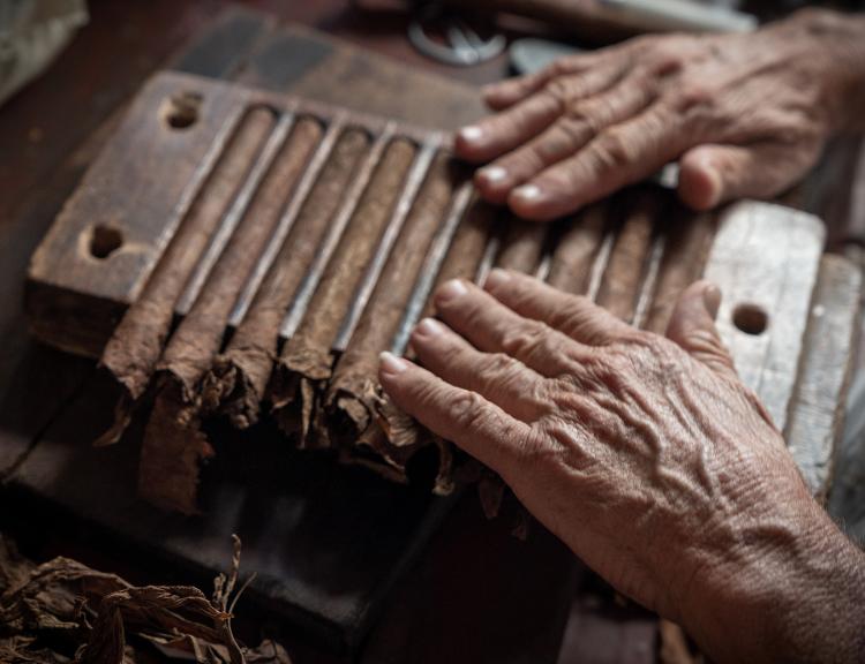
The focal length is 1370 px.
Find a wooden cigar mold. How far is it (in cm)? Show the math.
Location: (350, 274)
Opposite edges: (32, 269), (817, 274)
Size in pixels = √((817 − 32)² + (274 − 269)²) = 785 px
True size ≈ 28.0 cm
Depth = focal length × true size / size in pixels = 1370 × 28.0 / 785 = 48.9 cm
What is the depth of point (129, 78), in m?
0.624
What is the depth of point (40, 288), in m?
0.477
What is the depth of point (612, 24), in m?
0.646
